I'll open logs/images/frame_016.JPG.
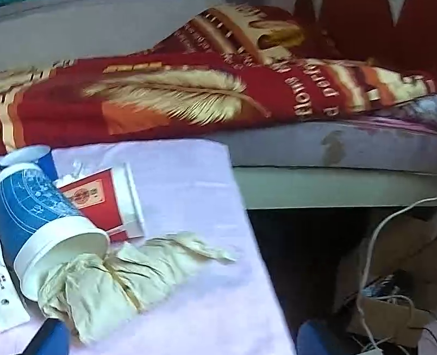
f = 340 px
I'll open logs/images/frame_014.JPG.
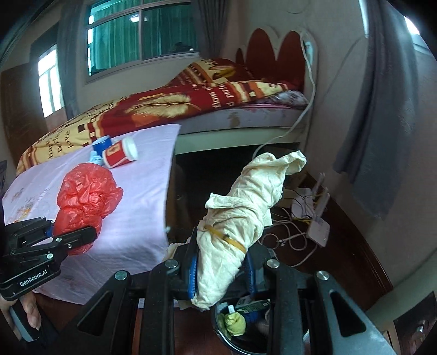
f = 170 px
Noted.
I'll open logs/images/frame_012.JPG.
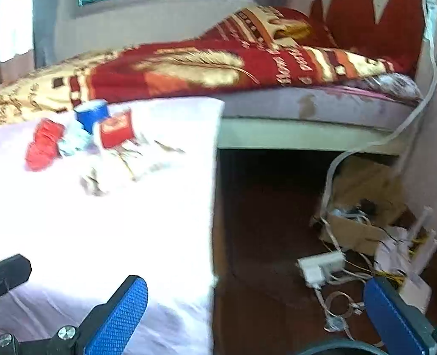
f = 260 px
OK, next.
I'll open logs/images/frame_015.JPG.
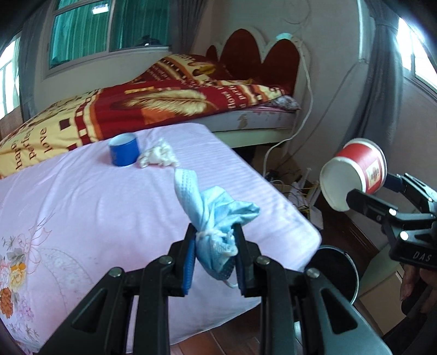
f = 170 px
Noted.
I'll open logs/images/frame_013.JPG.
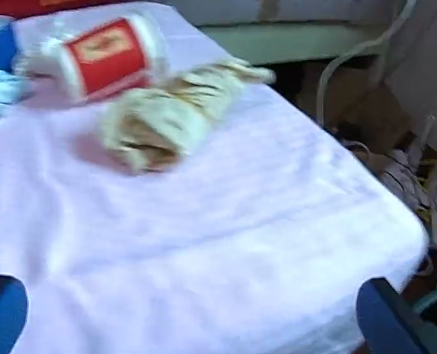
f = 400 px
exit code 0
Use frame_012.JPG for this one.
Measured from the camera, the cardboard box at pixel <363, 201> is 34in away.
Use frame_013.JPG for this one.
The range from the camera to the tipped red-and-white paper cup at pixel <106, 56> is 11in.
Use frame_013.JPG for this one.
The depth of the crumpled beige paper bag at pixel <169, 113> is 10in.
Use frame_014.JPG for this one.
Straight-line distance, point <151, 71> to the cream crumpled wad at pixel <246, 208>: 86in.
